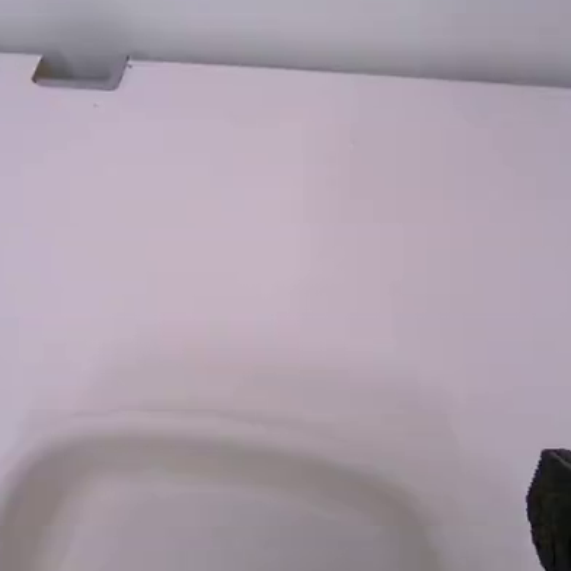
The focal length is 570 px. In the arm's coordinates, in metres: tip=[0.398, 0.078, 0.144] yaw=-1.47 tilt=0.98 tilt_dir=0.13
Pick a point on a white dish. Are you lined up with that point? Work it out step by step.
White dish: at (227, 503)
Spot straight below the gripper: (281, 558)
Offset right in the image ~ -0.024 m
Offset up in the image ~ 0.024 m
Image right, in the arm's axes = (cos(yaw), sin(yaw)) = (cos(-1.47), sin(-1.47)) = (0.101, -0.995)
Image up, in the arm's axes = (-sin(yaw), cos(yaw)) = (0.995, 0.101)
Move = offset right * image right + offset up * image up = -0.024 * (0.101, -0.995) + 0.024 * (0.995, 0.101) = (0.021, 0.026) m
New position = tip + move = (0.398, 0.078) + (0.021, 0.026) = (0.419, 0.104) m
Length of the move = sqrt(0.021**2 + 0.026**2) = 0.033 m
Lined up (within 0.02 m)? 0.033 >= 0.02, so no
